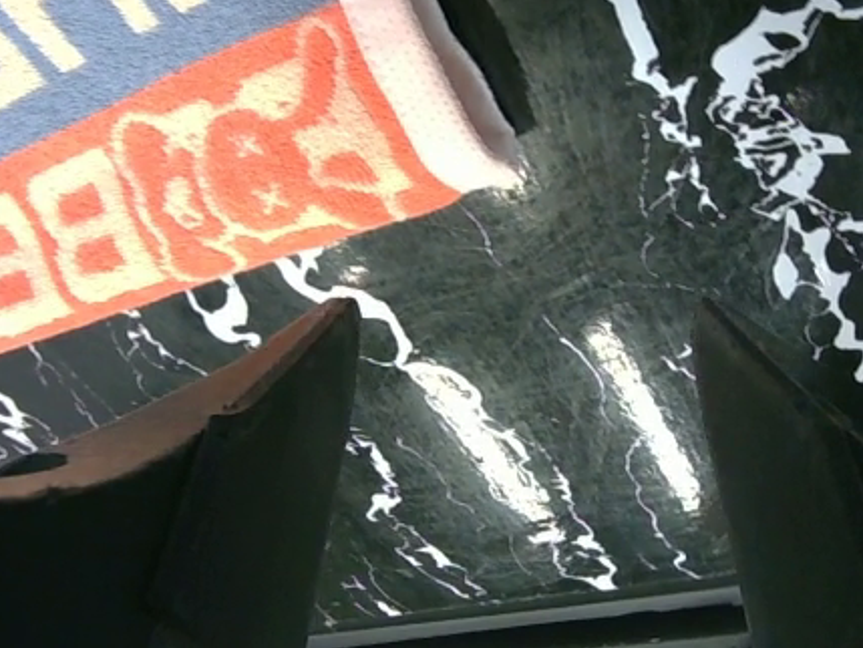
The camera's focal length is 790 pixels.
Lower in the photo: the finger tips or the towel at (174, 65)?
the finger tips
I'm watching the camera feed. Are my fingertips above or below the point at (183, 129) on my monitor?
below
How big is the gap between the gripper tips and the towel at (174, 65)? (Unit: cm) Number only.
10.9
